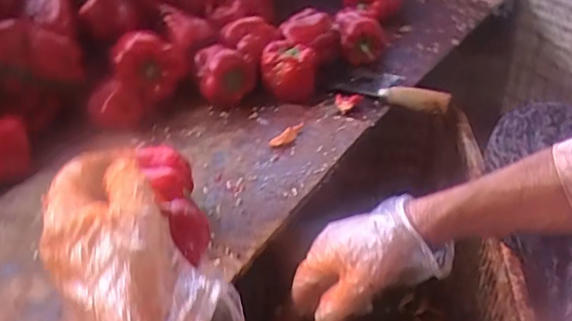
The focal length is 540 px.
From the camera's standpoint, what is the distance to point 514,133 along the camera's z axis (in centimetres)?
57.9

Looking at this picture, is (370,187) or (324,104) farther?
(370,187)

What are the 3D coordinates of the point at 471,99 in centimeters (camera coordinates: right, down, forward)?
(41.5, -13.6, 121.5)

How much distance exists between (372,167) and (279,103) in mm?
227

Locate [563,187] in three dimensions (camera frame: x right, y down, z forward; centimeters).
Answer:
(23.0, 2.2, 45.0)

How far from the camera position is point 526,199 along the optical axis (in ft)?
1.508

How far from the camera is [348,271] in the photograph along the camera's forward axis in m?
0.476

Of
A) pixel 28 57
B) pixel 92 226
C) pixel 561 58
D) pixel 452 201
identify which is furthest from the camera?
pixel 561 58

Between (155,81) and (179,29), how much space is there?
0.079m

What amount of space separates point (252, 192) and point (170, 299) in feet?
1.038

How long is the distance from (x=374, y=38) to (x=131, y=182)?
648 mm

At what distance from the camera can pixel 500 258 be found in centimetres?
63.3

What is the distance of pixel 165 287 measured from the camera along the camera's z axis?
11.53 inches

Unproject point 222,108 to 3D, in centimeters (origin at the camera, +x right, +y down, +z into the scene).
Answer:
(-8.8, -7.2, 75.2)

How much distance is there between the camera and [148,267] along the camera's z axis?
0.296 metres

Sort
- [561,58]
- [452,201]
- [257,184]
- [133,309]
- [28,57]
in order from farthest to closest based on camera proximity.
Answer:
[561,58]
[28,57]
[257,184]
[452,201]
[133,309]

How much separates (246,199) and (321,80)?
28.9 cm

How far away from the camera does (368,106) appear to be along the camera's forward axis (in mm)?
765

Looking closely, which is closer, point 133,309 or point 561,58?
point 133,309

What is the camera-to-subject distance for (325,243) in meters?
0.498

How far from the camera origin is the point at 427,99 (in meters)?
0.722

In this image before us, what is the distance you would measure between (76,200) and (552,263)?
0.407m

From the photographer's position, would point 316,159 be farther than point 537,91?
No
